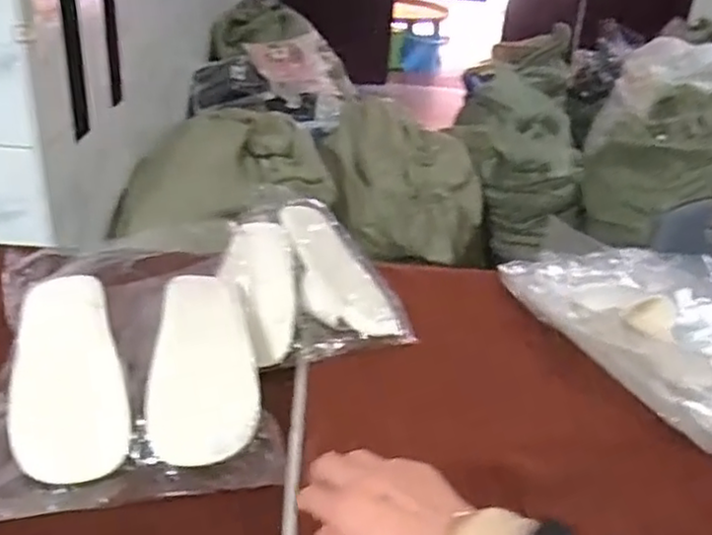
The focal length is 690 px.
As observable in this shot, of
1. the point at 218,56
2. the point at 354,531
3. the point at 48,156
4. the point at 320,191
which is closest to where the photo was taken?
the point at 354,531

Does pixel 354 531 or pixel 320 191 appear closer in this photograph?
pixel 354 531

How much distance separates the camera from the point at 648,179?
6.701ft

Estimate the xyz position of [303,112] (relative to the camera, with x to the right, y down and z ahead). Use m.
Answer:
(-0.187, -0.550, 2.455)

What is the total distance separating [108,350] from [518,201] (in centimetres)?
168.8

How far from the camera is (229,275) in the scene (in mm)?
832

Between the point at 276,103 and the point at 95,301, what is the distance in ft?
5.875

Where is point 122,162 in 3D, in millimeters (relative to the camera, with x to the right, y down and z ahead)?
(-609, -274, 1812)

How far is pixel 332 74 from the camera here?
257.7 centimetres

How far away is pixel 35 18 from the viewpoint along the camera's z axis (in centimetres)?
125.3

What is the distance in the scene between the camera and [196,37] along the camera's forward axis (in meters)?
2.594

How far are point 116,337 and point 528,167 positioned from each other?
5.860ft

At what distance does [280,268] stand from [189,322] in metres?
0.147

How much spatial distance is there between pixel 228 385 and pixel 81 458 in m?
0.148

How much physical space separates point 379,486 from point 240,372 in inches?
12.03

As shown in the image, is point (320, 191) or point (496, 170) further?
point (496, 170)

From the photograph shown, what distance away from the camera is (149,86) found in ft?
7.121

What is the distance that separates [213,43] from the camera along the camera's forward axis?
2730mm

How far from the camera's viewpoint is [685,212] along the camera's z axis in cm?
139.6

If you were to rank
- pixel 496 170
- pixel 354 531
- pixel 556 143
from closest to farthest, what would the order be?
pixel 354 531, pixel 496 170, pixel 556 143

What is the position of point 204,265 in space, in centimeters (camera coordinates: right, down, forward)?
(-18.7, -0.3, 85.6)

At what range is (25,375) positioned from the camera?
2.232 feet

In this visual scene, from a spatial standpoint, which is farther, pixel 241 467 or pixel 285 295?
pixel 285 295
